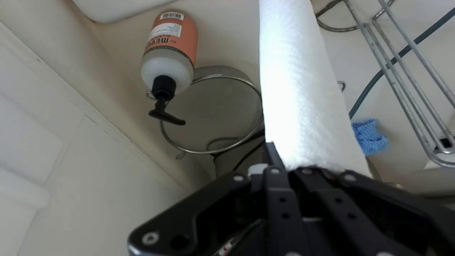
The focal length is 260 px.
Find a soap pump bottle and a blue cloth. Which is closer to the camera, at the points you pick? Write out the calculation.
Soap pump bottle: at (181, 42), depth ≈ 31.9 cm
Blue cloth: at (371, 136), depth ≈ 54.9 cm
Compare the depths: 31.9 < 54.9
Closer: soap pump bottle
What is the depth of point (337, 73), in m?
0.464
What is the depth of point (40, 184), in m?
0.301
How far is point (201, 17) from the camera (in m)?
0.373
